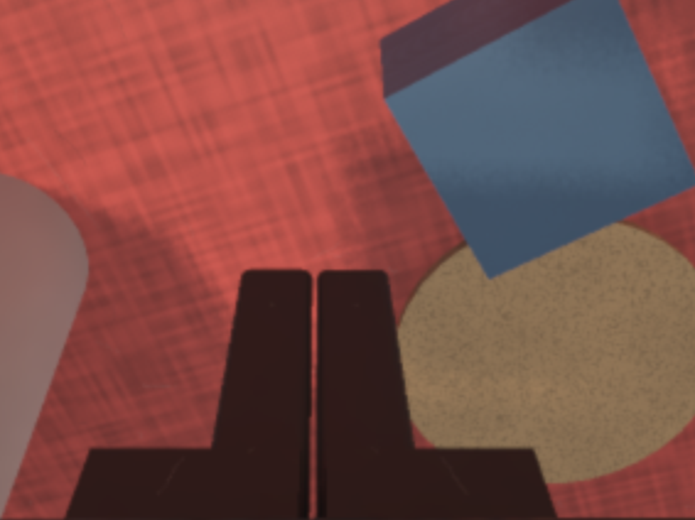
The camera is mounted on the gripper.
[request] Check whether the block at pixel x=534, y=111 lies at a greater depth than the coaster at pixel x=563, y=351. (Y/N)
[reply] N.
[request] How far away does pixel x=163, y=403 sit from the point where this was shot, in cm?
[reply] 26.1 centimeters.
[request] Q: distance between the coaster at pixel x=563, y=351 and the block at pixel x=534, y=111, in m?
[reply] 0.107 meters.
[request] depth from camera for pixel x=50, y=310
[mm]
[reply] 198 millimeters.
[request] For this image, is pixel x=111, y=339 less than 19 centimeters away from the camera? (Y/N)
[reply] N.
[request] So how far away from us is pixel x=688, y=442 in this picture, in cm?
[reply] 26.4 centimeters.
